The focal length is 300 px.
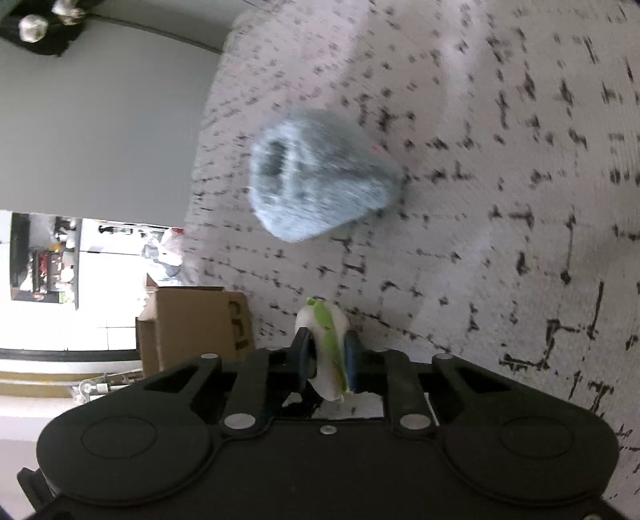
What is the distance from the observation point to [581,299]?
8.9cm

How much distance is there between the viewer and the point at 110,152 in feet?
3.072

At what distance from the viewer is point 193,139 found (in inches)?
46.88

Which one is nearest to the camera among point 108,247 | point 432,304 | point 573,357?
point 573,357

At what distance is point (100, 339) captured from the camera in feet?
7.413

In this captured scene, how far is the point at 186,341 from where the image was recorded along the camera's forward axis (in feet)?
0.770

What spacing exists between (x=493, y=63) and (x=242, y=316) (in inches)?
11.41

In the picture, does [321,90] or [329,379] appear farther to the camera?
[321,90]

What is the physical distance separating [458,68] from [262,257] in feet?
0.732

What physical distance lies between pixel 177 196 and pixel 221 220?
106.2 centimetres

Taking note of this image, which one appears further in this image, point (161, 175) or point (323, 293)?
point (161, 175)

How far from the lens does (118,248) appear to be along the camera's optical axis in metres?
1.962

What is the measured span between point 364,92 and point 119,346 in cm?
326.2

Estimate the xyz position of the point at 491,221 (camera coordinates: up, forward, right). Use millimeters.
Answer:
(19, 122, 75)

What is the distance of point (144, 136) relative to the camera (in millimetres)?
1030

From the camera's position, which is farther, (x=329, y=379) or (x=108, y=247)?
(x=108, y=247)

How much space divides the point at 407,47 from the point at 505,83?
0.079m

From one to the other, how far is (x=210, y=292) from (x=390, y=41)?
0.262 metres

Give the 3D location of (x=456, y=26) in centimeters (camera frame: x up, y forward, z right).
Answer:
(14.8, 12.9, 8.0)

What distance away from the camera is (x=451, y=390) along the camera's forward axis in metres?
0.068

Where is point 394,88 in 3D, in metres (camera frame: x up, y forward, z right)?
(0.115, 0.168, 0.043)

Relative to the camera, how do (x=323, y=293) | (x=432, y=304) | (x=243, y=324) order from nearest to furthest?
(x=432, y=304)
(x=323, y=293)
(x=243, y=324)

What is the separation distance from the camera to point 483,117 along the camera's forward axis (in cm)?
12.5
